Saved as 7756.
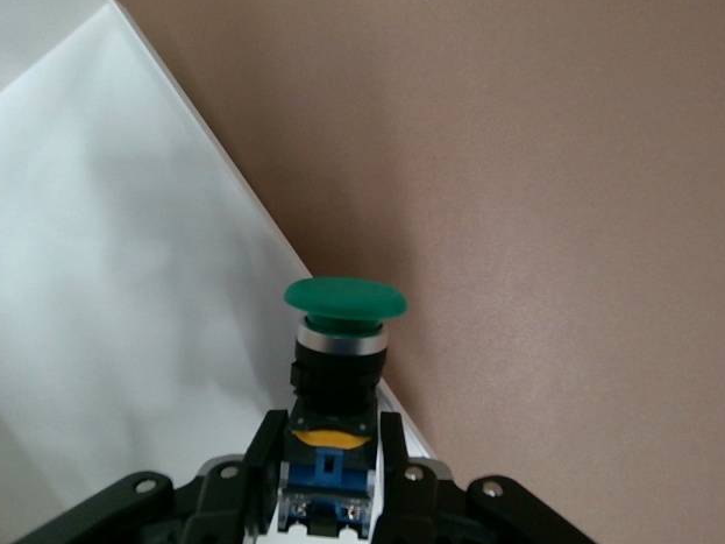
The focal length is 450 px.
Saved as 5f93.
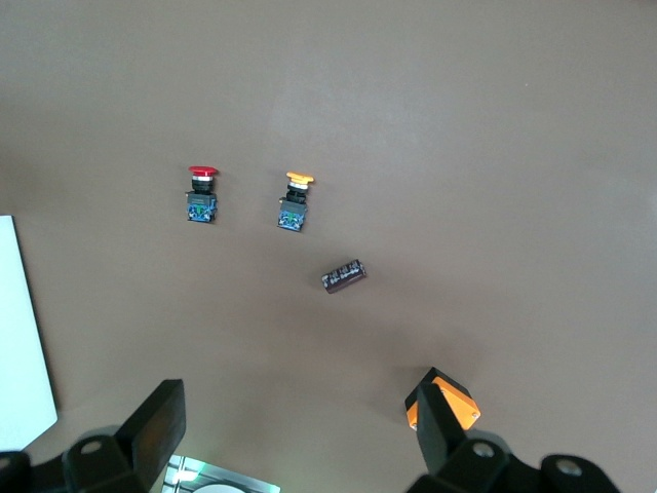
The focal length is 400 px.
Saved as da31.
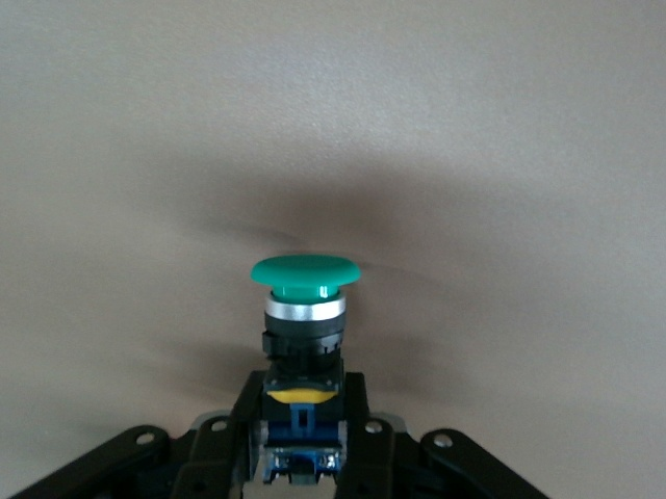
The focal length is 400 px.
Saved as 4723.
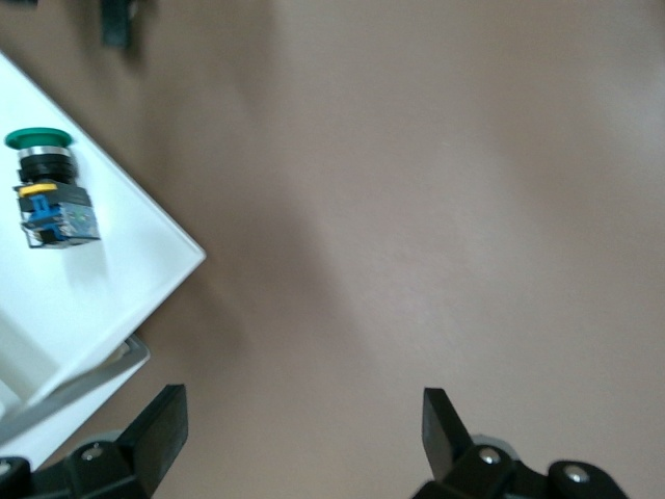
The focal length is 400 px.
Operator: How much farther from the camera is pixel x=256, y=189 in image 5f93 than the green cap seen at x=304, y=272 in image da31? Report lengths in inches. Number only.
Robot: 17.6
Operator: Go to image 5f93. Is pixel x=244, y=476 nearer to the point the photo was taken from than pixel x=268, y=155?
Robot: nope
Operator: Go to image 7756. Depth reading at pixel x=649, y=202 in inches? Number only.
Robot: 8.9
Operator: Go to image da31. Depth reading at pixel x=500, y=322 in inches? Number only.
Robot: 6.8
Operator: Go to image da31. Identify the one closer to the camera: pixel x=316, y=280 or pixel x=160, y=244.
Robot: pixel x=316, y=280
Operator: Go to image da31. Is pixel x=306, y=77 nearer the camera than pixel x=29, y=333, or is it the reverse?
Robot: pixel x=306, y=77
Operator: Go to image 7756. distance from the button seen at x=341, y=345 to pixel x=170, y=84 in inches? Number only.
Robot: 4.8
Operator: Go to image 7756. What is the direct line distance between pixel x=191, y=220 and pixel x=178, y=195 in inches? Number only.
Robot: 0.4
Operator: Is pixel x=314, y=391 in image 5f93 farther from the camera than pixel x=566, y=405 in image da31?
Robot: yep
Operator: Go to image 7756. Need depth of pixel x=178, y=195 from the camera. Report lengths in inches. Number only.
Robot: 7.1
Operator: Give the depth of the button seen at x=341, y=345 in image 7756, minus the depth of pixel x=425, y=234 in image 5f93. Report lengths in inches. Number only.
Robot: -17.7
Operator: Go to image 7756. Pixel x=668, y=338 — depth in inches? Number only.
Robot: 9.0
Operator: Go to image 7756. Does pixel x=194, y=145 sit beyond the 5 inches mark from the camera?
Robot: yep
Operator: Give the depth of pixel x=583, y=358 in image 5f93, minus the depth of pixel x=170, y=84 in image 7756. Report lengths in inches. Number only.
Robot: 16.9
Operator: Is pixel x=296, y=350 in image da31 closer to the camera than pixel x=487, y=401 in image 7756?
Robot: yep
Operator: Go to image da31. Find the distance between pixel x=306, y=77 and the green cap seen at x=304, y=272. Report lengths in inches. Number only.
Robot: 3.0
